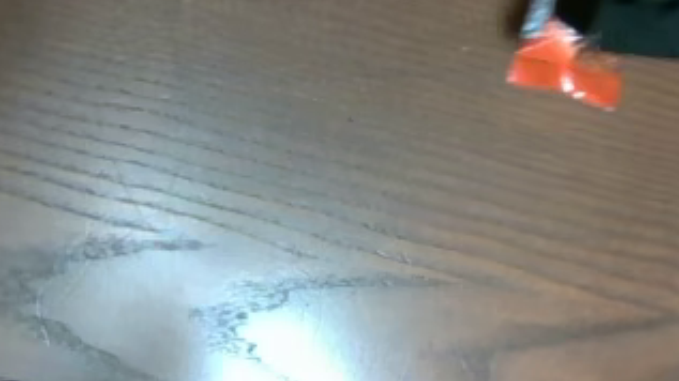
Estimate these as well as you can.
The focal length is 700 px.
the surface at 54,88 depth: 263 millimetres.
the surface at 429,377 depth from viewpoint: 314 millimetres.
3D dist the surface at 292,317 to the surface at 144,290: 62 millimetres.
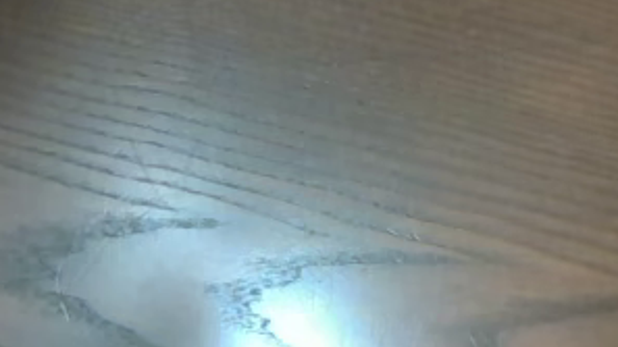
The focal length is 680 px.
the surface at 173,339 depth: 302 millimetres.
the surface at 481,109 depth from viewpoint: 281 millimetres.
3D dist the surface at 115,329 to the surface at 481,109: 183 millimetres.
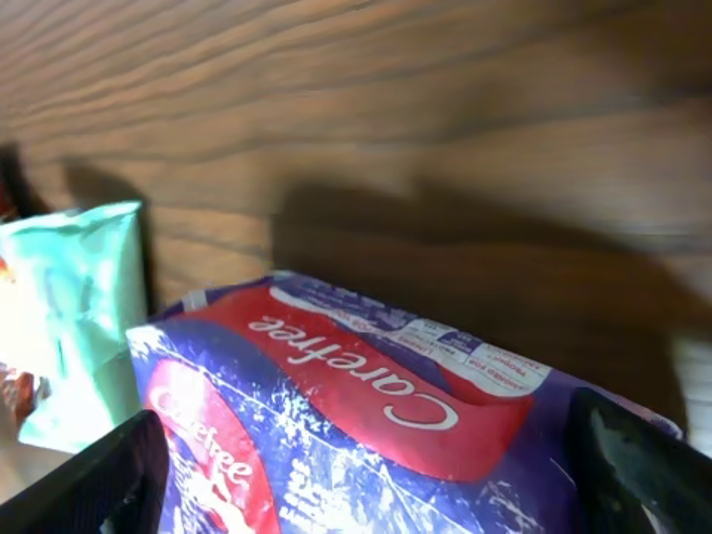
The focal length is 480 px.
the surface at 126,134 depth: 199 millimetres.
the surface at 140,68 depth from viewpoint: 182 millimetres.
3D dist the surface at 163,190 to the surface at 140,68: 47 millimetres.
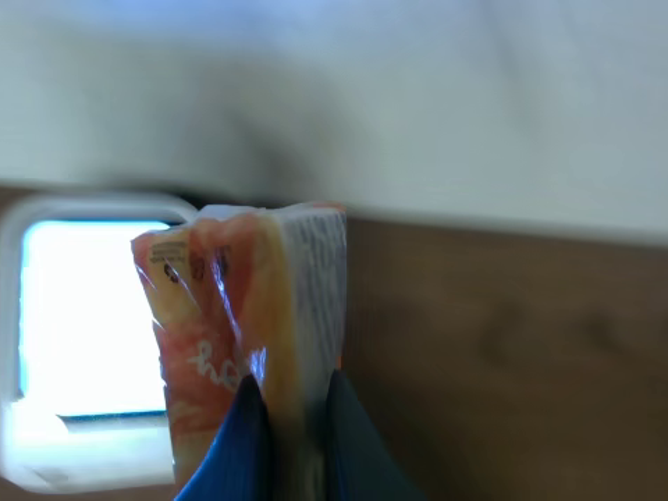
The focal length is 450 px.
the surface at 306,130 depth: 290 millimetres.
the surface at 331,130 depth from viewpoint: 293 millimetres.
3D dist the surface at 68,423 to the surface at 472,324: 253 millimetres.
